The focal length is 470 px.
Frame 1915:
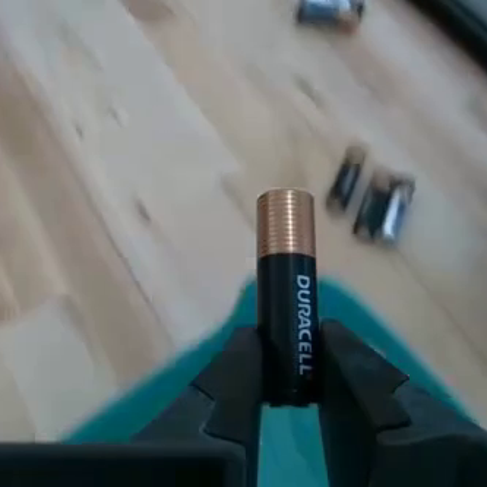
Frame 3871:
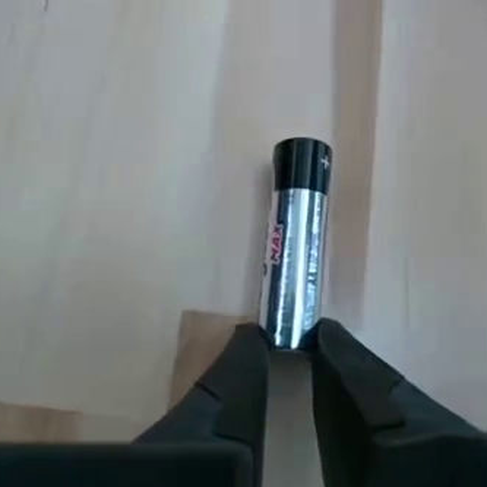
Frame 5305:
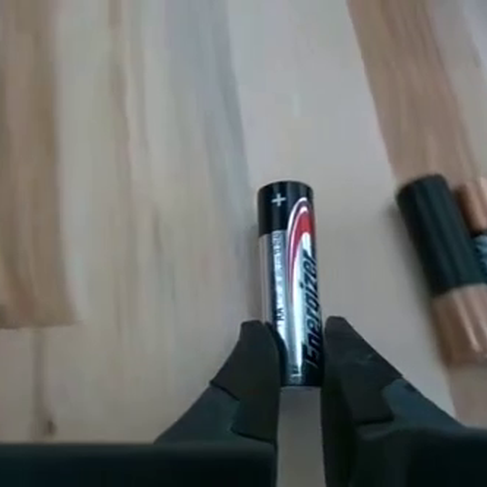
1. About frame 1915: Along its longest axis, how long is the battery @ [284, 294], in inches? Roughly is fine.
2
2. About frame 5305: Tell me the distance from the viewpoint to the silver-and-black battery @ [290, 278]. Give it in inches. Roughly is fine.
4
